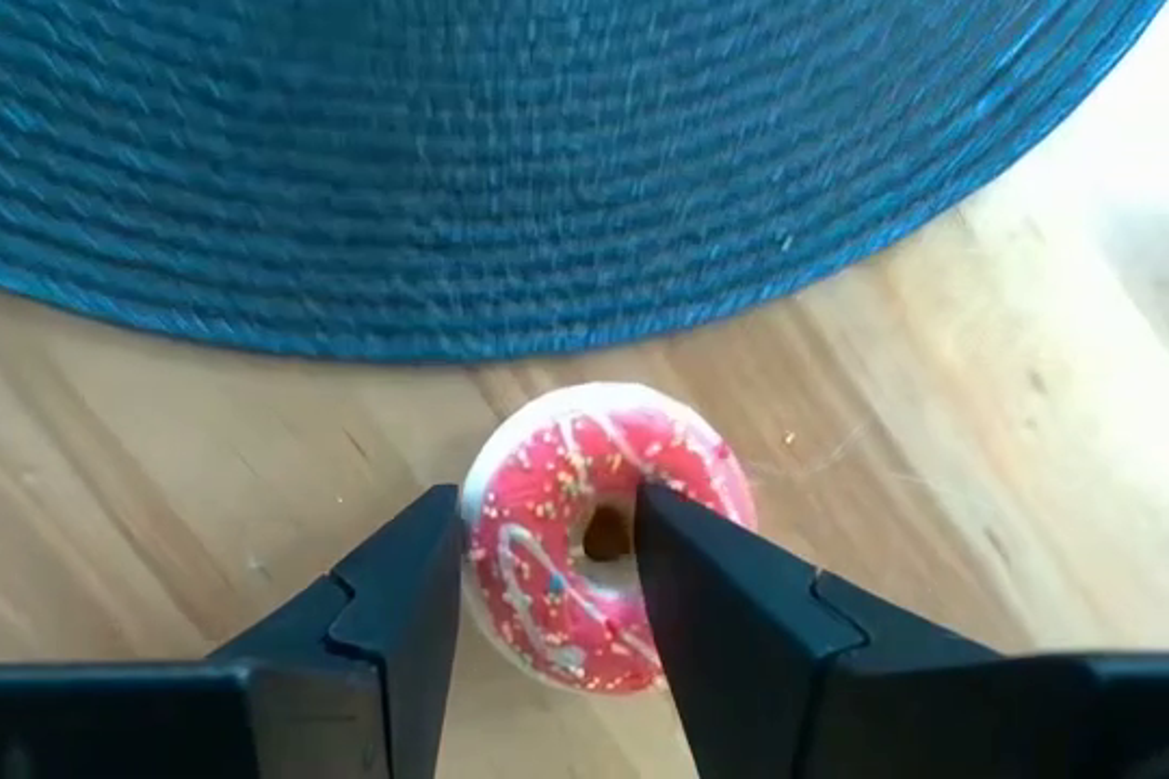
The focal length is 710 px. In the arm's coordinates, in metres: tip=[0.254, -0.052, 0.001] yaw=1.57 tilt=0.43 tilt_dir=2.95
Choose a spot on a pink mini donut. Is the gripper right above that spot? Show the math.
Pink mini donut: pixel (598, 436)
Where the gripper would land: (560, 513)
Error right in the picture ≈ 0.005 m
Error up in the picture ≈ 0.012 m
Picture right, in the arm's axes = (cos(yaw), sin(yaw)) = (cos(1.57), sin(1.57)) = (0.001, 1.000)
Picture up, in the arm's axes = (-sin(yaw), cos(yaw)) = (-1.000, 0.001)
Move = error right * picture right + error up * picture up = 0.005 * (0.001, 1.000) + 0.012 * (-1.000, 0.001) = (-0.012, 0.005) m
Target = tip + move = (0.254, -0.052) + (-0.012, 0.005) = (0.242, -0.047) m
Distance to move = sqrt((-0.012)^2 + 0.005^2) = 0.013 m
Lined up (within 0.02 m)? 0.013 < 0.02, so yes
